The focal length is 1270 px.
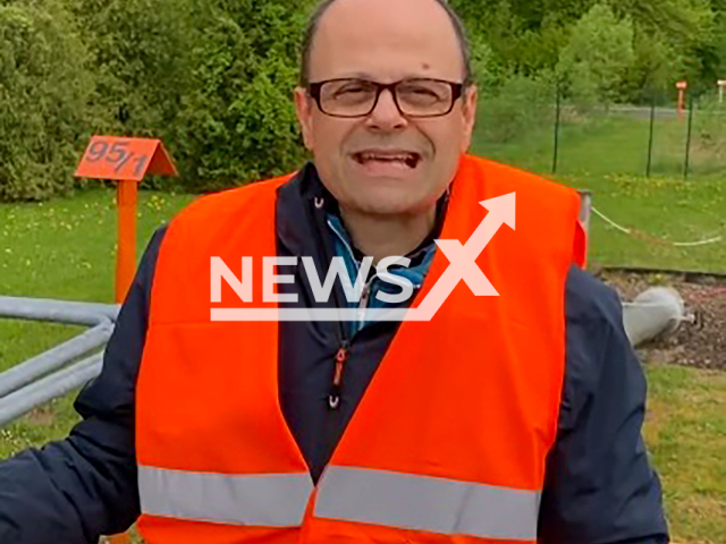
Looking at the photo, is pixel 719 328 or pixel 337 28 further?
pixel 719 328

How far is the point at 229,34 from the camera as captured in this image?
1664cm

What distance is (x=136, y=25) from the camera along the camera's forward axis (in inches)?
694

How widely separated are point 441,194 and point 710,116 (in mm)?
20023

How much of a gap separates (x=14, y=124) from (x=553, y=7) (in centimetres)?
1615

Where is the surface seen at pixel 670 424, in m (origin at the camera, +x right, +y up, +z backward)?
(1.54, -0.76, -6.36)

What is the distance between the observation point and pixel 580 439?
5.50ft

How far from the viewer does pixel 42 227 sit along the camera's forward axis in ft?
45.2

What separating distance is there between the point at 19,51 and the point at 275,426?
14761 millimetres

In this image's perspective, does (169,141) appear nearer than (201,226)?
No

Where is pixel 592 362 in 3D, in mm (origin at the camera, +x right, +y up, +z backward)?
(303, -119, -1681)

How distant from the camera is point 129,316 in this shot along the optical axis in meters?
1.83

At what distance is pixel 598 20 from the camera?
25875 mm

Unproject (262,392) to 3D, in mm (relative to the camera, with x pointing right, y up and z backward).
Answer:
(-134, -162, -1706)

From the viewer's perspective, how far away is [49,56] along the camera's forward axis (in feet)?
52.0

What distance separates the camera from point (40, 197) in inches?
630

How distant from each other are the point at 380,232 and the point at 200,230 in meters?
0.28

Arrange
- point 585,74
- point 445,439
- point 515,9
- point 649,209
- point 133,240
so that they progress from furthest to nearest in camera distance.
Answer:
point 515,9 → point 585,74 → point 649,209 → point 133,240 → point 445,439

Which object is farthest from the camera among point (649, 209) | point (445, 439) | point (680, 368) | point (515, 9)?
point (515, 9)

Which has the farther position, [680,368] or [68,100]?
[68,100]

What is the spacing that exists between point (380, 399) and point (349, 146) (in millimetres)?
339

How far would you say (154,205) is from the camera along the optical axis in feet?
50.6

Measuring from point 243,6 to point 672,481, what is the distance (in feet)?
40.1
